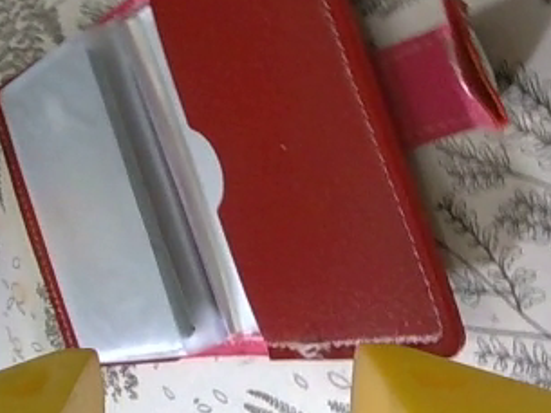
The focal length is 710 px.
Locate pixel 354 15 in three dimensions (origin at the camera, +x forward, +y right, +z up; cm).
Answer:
(14.9, 1.7, 4.1)

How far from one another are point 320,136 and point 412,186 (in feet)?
0.07

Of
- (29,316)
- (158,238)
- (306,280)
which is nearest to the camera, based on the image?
(306,280)

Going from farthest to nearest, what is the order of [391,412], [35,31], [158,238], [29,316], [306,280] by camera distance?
[29,316] → [35,31] → [158,238] → [306,280] → [391,412]

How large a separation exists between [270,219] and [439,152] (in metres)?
0.04

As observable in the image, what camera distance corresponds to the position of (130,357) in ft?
0.71

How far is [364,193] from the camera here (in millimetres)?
150

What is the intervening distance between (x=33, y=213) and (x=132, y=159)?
6.9 centimetres

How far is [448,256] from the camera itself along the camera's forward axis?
153 mm

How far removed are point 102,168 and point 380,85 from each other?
0.09 m

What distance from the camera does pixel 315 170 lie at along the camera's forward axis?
15.7cm

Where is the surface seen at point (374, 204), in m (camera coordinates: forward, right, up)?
(0.149, 0.020, 0.001)

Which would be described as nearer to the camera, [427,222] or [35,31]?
[427,222]

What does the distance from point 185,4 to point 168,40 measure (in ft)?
0.04

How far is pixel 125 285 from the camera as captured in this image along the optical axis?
8.15 inches

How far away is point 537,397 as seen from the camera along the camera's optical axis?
8.0 cm

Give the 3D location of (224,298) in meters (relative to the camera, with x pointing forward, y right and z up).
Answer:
(0.195, -0.014, -0.024)

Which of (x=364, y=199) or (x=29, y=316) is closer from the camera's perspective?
(x=364, y=199)

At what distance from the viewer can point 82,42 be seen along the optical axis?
0.19m

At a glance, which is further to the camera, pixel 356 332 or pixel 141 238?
pixel 141 238

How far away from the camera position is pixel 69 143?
0.21 metres

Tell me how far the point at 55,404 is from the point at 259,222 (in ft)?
0.33

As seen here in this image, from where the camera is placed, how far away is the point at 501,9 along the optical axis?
0.13 metres
